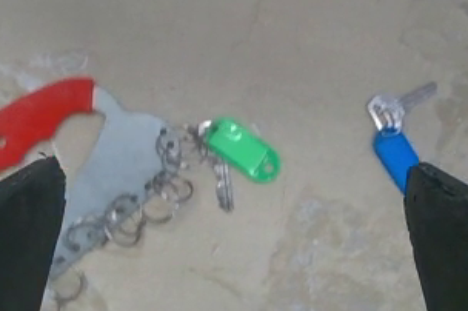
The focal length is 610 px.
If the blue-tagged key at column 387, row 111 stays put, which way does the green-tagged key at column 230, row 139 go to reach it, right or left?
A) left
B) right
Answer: B
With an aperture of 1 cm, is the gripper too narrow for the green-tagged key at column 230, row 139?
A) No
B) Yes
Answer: B
